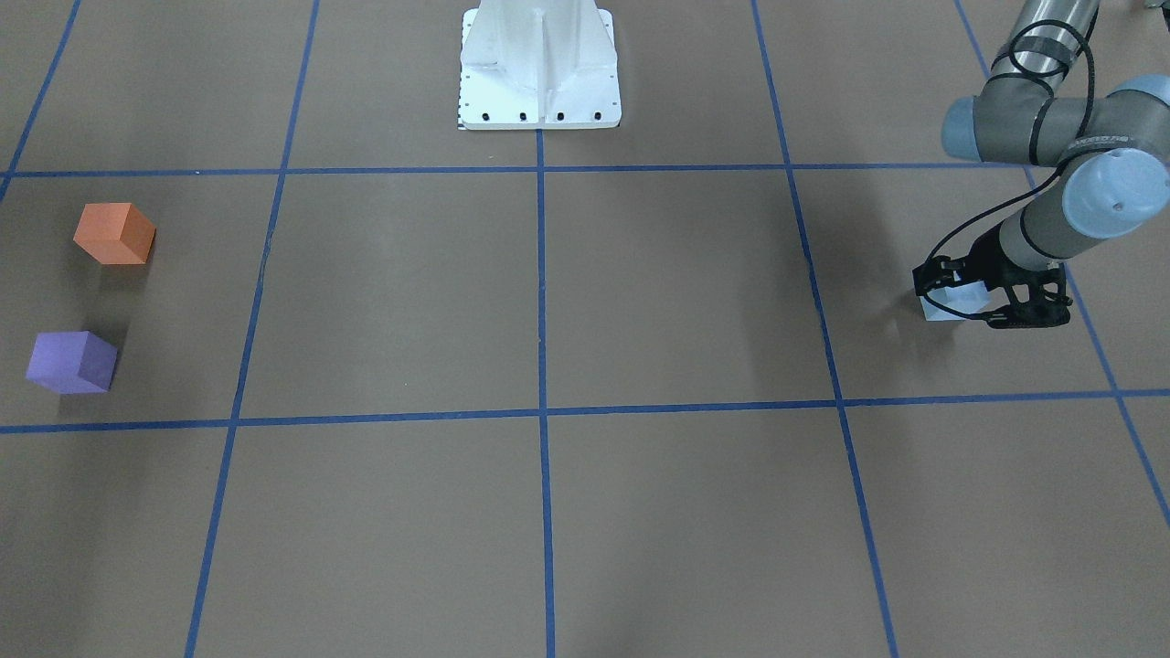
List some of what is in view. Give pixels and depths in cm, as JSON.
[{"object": "orange foam block", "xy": [111, 233], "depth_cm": 84.3}, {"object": "purple foam block", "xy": [62, 362], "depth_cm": 77.1}]
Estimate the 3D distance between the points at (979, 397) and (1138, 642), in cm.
32.6
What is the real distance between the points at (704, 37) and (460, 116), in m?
0.468
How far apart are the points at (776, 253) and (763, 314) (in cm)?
11.0
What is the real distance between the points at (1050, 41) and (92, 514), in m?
1.251
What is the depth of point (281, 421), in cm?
81.4
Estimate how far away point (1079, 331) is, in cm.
92.2
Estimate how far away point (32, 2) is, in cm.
107.4
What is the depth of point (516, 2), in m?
0.899
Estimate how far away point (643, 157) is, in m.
1.019
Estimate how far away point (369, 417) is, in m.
0.821
